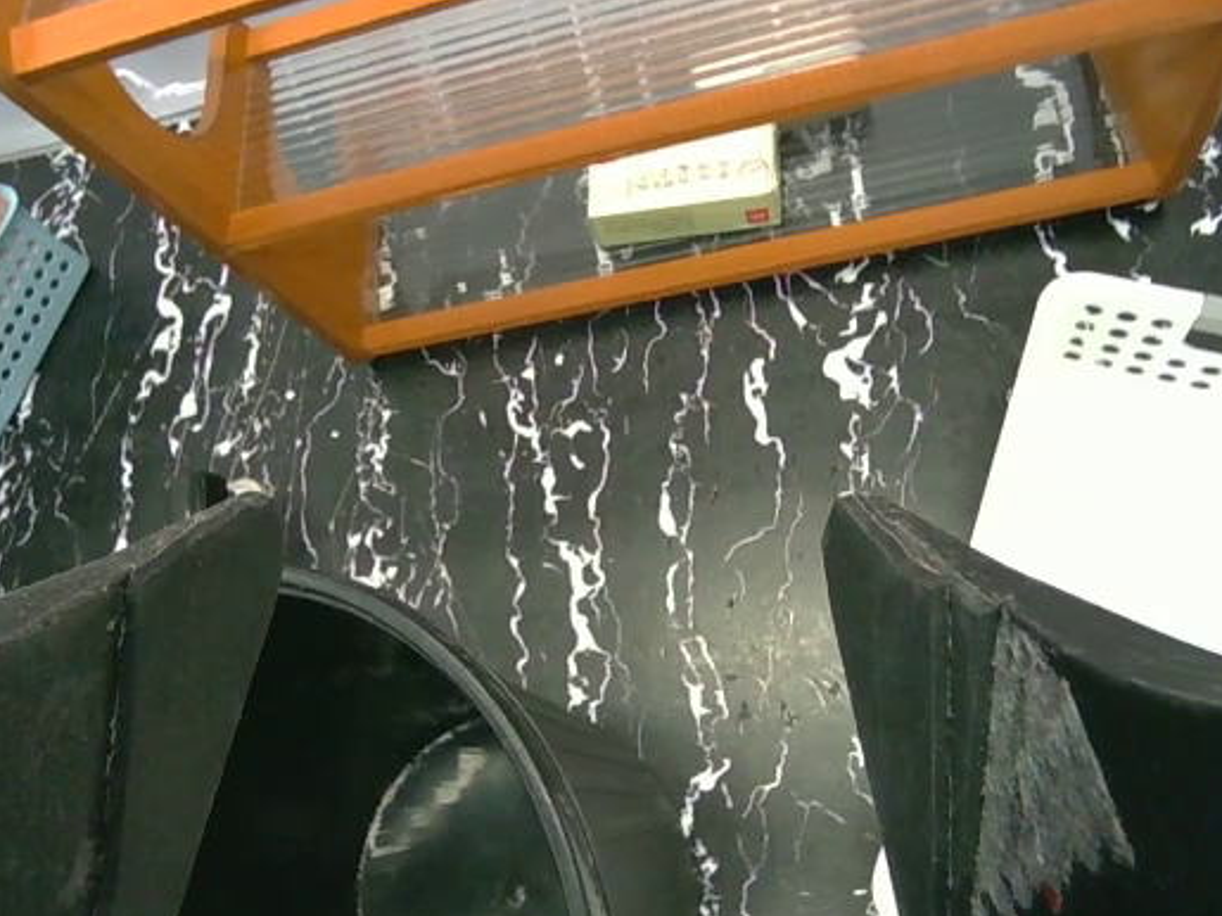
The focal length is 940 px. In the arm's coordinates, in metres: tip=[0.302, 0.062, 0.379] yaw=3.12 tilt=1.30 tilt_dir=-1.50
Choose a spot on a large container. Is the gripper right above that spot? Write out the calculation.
Large container: at (414, 812)
Where the gripper would land: (785, 708)
Error right in the image ≈ -0.202 m
Error up in the image ≈ -0.047 m
Image right, in the arm's axes = (cos(yaw), sin(yaw)) = (cos(3.12), sin(3.12)) = (-1.000, 0.022)
Image up, in the arm's axes = (-sin(yaw), cos(yaw)) = (-0.022, -1.000)
Move = error right × image right + error up × image up = -0.202 × (-1.000, 0.022) + (-0.047) × (-0.022, -1.000) = (0.203, 0.043) m
Target = tip + move = (0.302, 0.062) + (0.203, 0.043) = (0.505, 0.105) m
Length of the move = √(0.203² + 0.043²) = 0.208 m
Lined up (within 0.02 m)? 0.208 ≥ 0.02, so no
